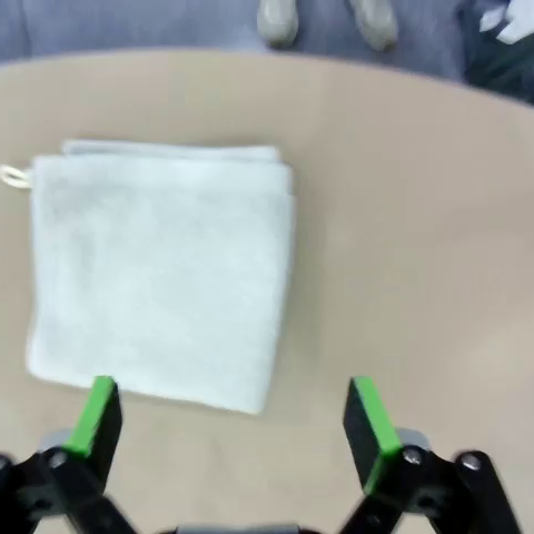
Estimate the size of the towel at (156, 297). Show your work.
Physical span ≈ 18.3 cm
Edge pixels: (153, 394), (162, 146)
Span in pixels = √((162 - 153)² + (394 - 146)²) = 248 px
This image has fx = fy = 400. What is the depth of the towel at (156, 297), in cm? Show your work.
Depth = focal length × physical span / span in pixels = 400 × 18.3 / 248 = 29.5 cm
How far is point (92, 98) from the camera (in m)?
0.275
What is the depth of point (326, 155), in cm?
26.0
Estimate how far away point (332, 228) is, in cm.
26.7
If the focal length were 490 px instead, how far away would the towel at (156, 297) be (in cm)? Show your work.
Depth = focal length × physical span / span in pixels = 490 × 18.3 / 248 = 36.2 cm
